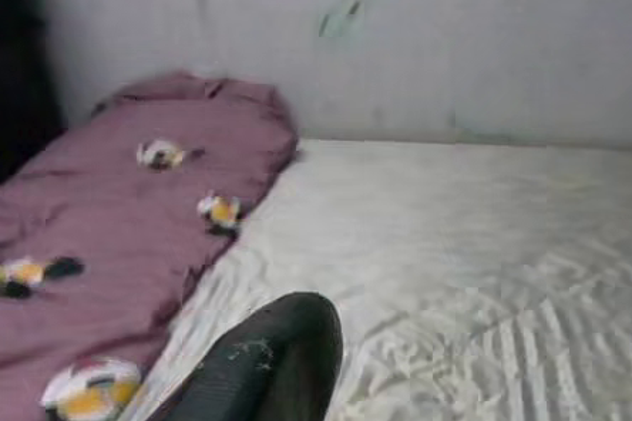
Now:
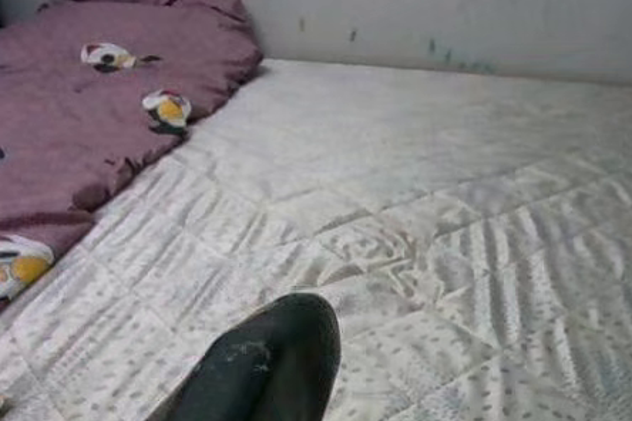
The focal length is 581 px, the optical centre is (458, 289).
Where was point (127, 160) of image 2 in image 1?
[190, 269]
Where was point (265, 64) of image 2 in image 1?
[300, 147]
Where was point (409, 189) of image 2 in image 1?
[441, 287]
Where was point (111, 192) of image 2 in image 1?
[180, 303]
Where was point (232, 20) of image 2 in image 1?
[269, 109]
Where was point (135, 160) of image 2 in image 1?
[197, 267]
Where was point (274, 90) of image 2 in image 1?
[310, 176]
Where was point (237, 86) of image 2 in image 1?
[276, 173]
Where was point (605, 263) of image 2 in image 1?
[624, 361]
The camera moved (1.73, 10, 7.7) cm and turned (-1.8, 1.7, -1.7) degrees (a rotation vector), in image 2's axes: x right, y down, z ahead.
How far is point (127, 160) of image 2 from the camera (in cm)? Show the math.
In image 1: (190, 269)
Lens distortion: small
Corrected for the turn = (190, 269) rotated by (1.8, -1.7, 1.7) degrees = (169, 242)
Shift in y = 242 - 160 = 82 px
Pixels from centre = 242 - 289 = -47 px
Depth = (focal length * move down - pixels from centre * move ahead) / shift = (581 * 10 - (-47) * 7.7) / 82 = (5810 - (-361.9)) / 82 = 6171.9 / 82 = 75.3 cm
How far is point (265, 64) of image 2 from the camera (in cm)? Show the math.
In image 1: (300, 147)
Lens distortion: small
Corrected for the turn = (300, 147) rotated by (1.8, -1.7, 1.7) degrees = (285, 121)
Shift in y = 121 - 64 = 57 px
Pixels from centre = 121 - 289 = -168 px
Depth = (focal length * move down - pixels from centre * move ahead) / shift = (581 * 10 - (-168) * 7.7) / 57 = (5810 - (-1293.6)) / 57 = 7103.6 / 57 = 124.6 cm
